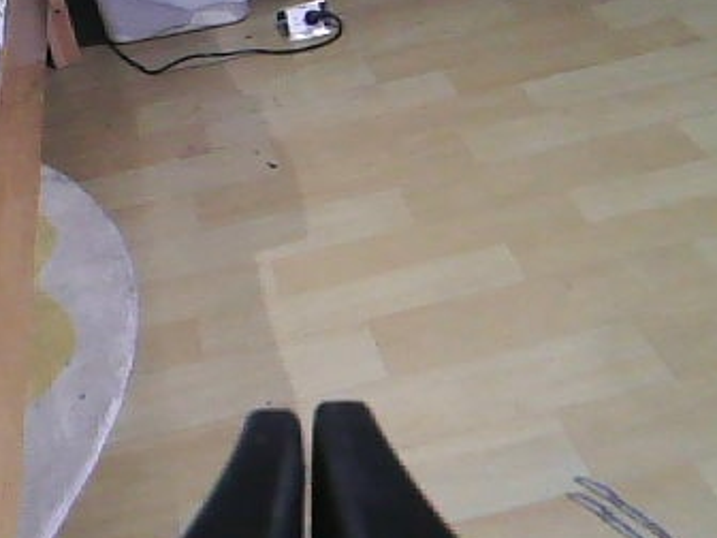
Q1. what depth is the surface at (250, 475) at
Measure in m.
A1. It's about 0.10 metres away.

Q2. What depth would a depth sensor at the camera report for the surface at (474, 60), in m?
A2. The surface at (474, 60) sits about 2.17 metres away.

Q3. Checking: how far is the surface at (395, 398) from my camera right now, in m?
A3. The camera is 1.43 metres from the surface at (395, 398).

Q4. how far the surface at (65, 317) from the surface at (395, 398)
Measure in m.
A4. About 0.55 metres apart.

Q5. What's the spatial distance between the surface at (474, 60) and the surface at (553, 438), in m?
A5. Best guess: 1.04 metres.

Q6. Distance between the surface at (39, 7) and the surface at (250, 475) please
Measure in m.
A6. Just about 1.97 metres.

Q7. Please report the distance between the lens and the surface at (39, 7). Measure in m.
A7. I'd say 1.92 metres.

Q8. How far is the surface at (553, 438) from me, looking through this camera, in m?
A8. I'd say 1.36 metres.

